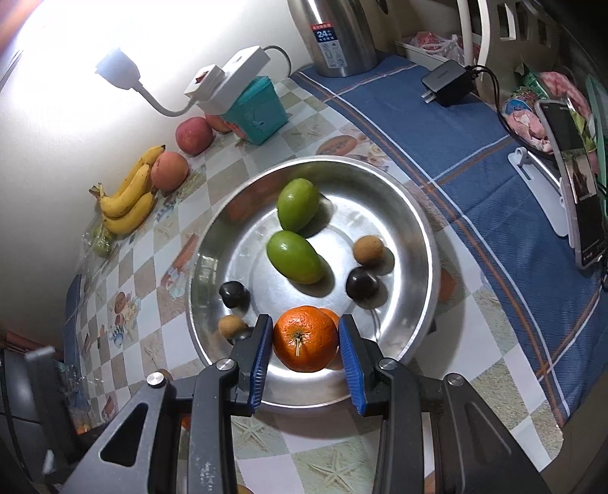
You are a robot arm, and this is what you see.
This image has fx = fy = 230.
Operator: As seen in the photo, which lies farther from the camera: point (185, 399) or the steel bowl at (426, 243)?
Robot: steel bowl at (426, 243)
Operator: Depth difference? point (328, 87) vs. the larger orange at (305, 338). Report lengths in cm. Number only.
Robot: 20.5
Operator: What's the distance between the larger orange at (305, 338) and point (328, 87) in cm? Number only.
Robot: 39.5
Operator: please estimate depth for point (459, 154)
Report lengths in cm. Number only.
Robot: 19.5
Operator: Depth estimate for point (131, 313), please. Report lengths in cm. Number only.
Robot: 30.5
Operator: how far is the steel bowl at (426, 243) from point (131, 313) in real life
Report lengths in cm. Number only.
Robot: 41.7
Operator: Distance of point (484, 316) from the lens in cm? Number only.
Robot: 14.2
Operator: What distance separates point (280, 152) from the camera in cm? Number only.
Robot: 29.0
